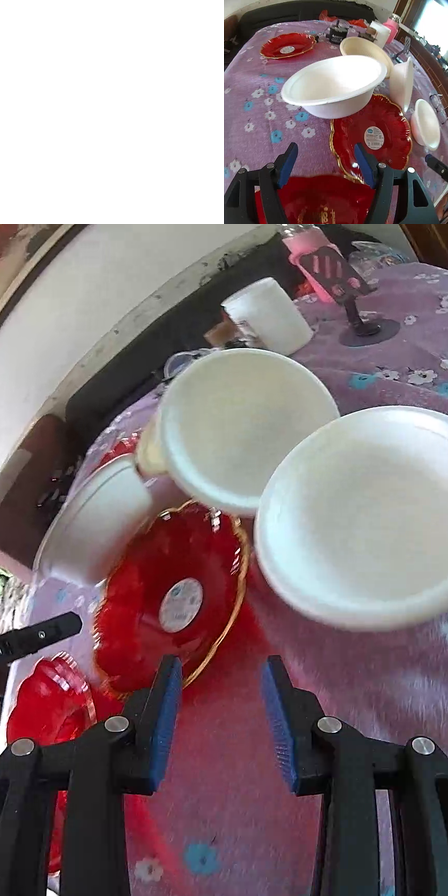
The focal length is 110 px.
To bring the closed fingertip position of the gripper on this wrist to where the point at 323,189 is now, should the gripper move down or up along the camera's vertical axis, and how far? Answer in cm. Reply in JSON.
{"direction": "down", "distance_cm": 5.3}

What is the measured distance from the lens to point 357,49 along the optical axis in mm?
256

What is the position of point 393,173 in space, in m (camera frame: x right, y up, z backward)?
(0.045, -0.046, -0.063)

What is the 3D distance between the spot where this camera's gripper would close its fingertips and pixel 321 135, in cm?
4.2

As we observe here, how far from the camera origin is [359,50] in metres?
0.260

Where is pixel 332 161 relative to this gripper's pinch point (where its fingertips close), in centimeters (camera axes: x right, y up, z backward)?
(0.8, -3.7, -2.4)

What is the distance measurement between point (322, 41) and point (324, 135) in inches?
12.30

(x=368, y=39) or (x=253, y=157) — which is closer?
(x=253, y=157)

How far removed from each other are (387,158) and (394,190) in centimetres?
7.4

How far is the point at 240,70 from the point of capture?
0.183 meters

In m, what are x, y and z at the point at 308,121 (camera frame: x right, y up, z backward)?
(-0.047, -0.016, -0.174)

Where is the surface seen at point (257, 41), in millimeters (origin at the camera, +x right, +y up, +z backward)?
(-296, 283, -256)

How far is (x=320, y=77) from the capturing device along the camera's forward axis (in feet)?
0.552

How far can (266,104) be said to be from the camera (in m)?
0.169

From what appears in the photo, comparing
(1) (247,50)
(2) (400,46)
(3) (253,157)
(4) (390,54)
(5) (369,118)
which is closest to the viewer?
(3) (253,157)

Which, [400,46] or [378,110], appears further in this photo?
[400,46]

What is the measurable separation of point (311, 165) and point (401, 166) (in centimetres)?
15.7

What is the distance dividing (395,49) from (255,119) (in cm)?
64.3

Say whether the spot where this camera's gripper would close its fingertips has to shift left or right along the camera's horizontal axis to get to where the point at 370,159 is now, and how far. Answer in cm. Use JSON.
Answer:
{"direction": "right", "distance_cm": 4.3}

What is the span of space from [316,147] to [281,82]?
14.8 centimetres

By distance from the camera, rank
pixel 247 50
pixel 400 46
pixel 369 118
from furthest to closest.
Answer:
pixel 400 46, pixel 247 50, pixel 369 118

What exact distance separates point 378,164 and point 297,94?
12.7cm

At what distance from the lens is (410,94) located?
0.237 metres

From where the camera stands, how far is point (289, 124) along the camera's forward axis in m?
0.164

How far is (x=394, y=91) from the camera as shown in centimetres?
18.9

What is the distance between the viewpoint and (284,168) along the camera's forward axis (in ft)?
0.224

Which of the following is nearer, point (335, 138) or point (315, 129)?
point (335, 138)
